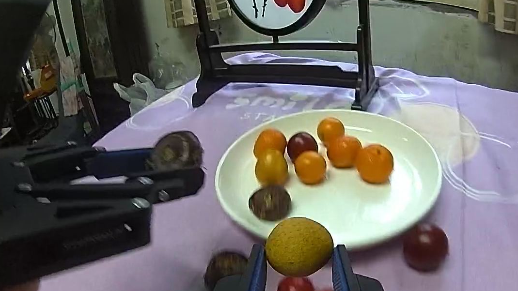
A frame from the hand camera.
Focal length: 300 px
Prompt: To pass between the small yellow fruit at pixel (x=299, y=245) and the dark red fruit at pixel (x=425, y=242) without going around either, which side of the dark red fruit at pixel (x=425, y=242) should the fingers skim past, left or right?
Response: Left

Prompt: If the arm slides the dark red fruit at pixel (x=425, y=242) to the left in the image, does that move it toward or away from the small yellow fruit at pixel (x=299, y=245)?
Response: Toward

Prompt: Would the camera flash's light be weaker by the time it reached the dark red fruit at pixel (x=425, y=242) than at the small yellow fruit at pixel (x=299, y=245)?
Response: Yes

